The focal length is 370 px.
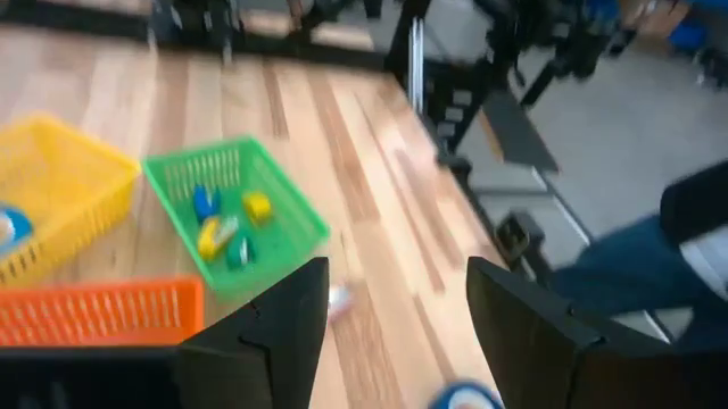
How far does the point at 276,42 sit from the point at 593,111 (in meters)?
3.18

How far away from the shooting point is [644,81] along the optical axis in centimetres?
381.1

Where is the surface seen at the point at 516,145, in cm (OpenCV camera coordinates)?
(93.6, -38.8, 228.6)

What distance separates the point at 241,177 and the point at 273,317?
36.5cm

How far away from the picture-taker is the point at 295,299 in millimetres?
75

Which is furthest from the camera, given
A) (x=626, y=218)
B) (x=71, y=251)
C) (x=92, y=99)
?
(x=626, y=218)

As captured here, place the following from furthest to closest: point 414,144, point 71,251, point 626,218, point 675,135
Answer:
point 675,135
point 626,218
point 414,144
point 71,251

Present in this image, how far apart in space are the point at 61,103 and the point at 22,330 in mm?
302

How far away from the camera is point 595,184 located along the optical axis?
7.291ft

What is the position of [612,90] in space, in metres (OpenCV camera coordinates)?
(2.377, -1.141, 3.524)

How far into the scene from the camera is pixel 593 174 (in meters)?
2.29

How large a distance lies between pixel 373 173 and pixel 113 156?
294 millimetres

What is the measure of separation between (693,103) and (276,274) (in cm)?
497.1

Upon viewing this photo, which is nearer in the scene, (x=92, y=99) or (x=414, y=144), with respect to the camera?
(x=92, y=99)

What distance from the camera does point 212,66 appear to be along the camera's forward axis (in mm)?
570

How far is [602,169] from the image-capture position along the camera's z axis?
7.802 ft

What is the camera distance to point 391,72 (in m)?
0.72

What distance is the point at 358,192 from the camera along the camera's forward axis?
466mm

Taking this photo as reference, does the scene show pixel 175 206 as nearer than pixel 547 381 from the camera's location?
No

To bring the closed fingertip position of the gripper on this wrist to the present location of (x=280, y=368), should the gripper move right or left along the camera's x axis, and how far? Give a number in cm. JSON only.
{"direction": "left", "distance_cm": 2.5}

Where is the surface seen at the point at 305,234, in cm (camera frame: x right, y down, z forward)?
(-5.9, 2.6, 35.9)

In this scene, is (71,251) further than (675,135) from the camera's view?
No

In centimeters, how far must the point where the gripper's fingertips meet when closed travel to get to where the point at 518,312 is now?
3.9

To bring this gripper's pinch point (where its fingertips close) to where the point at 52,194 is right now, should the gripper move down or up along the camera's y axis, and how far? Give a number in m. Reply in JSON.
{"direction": "up", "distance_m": 0.032}

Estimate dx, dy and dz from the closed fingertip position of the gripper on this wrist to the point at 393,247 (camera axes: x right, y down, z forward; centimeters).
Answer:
(2.0, 2.5, 31.1)

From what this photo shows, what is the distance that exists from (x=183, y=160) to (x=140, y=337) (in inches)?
6.46

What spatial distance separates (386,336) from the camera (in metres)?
0.34
